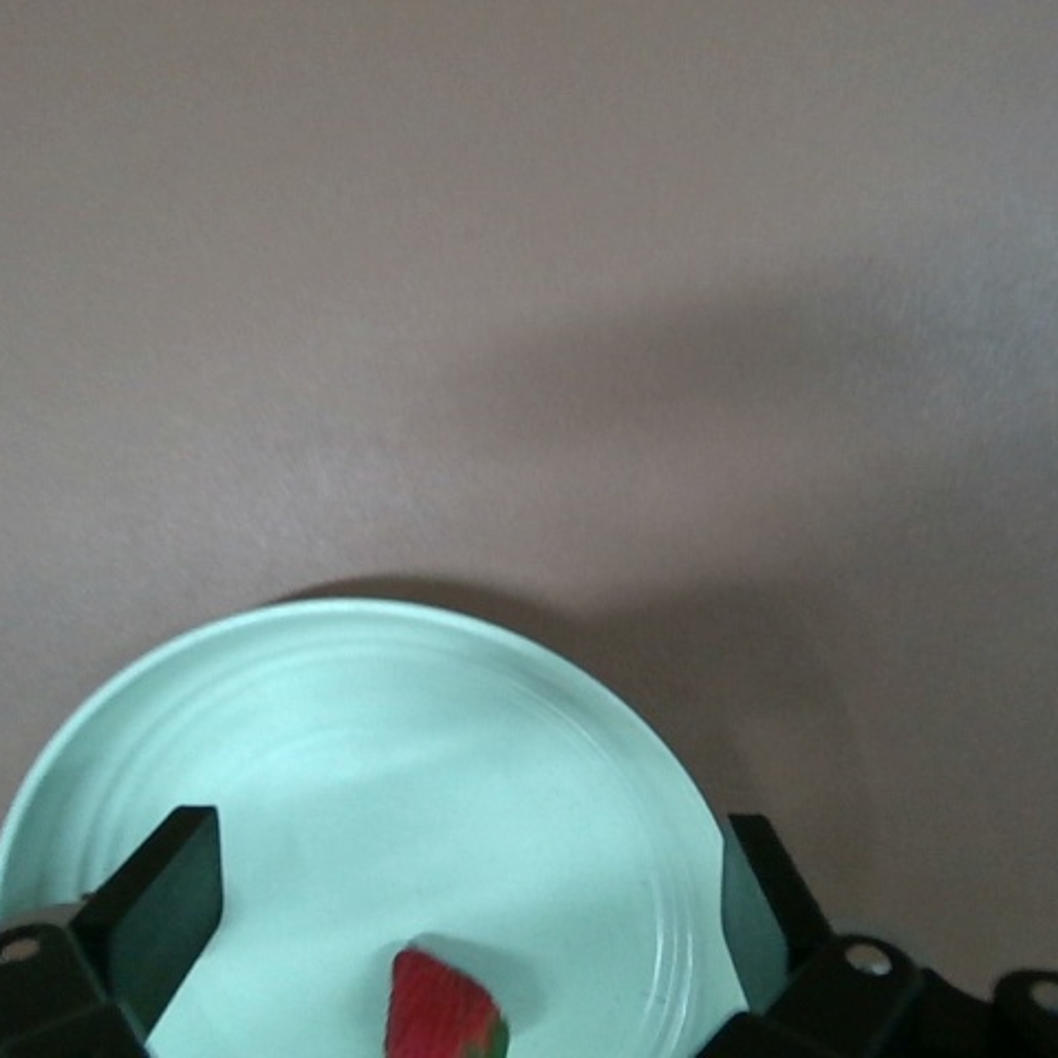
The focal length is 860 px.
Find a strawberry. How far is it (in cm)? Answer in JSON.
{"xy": [446, 1012], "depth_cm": 22.8}
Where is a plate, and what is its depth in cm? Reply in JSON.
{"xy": [366, 728], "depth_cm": 23.2}
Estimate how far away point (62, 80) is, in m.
0.224
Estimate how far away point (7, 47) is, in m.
0.224
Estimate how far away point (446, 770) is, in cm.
23.2
